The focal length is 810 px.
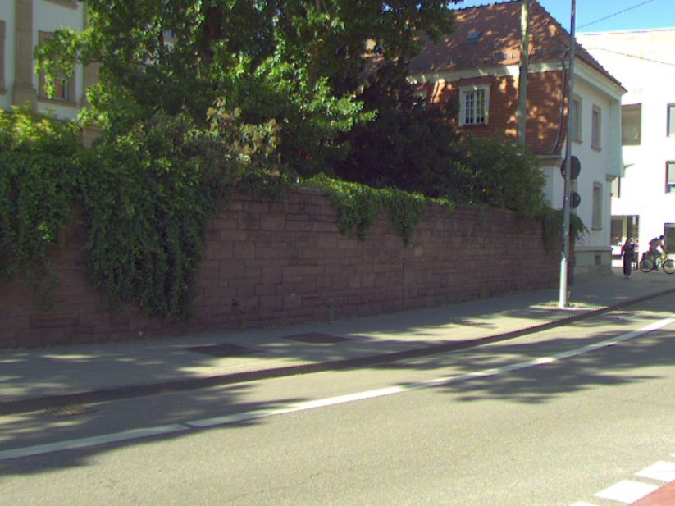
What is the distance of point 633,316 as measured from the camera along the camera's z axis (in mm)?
18300

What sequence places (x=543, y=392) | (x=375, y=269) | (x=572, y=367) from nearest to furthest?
(x=543, y=392), (x=572, y=367), (x=375, y=269)

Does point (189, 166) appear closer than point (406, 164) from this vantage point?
Yes

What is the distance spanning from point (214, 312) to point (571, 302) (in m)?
10.5

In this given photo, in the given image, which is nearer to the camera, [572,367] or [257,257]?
[572,367]

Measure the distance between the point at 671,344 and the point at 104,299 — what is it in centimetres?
892

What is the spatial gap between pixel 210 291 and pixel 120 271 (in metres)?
1.88

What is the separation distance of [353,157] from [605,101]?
17.4 m

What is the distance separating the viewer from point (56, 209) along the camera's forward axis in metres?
10.7

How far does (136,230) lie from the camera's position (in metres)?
11.5

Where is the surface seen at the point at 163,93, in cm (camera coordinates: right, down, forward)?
(-377, -331, 1741)

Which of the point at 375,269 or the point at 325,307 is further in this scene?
the point at 375,269

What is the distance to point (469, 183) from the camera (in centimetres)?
2366

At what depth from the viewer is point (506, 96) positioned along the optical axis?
1216 inches

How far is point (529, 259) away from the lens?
24.7m

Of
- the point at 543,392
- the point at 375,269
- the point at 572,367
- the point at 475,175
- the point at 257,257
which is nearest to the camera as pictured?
the point at 543,392

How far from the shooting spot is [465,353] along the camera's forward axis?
40.4ft

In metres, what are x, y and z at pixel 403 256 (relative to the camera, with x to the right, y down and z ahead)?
(1.40, 0.06, 17.64)

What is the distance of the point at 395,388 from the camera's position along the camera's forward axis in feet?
30.0

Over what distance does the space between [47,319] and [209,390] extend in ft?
11.0

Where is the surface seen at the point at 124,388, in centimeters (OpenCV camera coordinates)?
(-231, 141, 872)

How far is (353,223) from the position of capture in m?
15.7

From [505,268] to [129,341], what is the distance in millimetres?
13783
